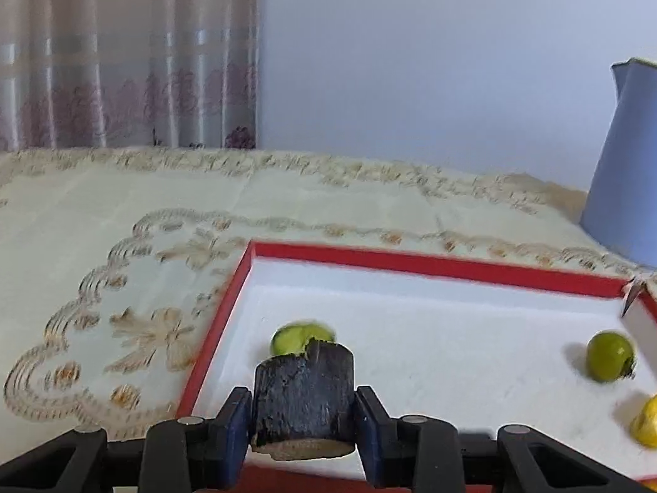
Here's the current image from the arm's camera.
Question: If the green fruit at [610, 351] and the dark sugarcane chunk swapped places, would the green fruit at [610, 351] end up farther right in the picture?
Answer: No.

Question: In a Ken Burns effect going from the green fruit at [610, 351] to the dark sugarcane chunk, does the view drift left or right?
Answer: Left.

